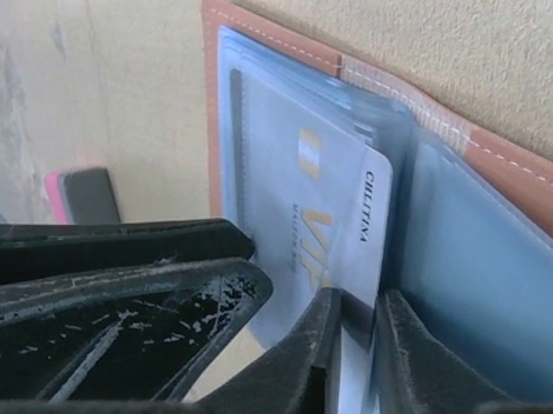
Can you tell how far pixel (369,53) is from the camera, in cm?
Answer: 13.7 centimetres
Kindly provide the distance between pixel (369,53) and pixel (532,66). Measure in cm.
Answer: 4.3 centimetres
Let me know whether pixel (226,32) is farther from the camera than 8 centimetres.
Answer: yes
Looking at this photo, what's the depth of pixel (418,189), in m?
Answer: 0.126 metres
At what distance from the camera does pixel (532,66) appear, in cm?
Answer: 10.3 centimetres
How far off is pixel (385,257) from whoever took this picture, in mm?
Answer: 134 millimetres
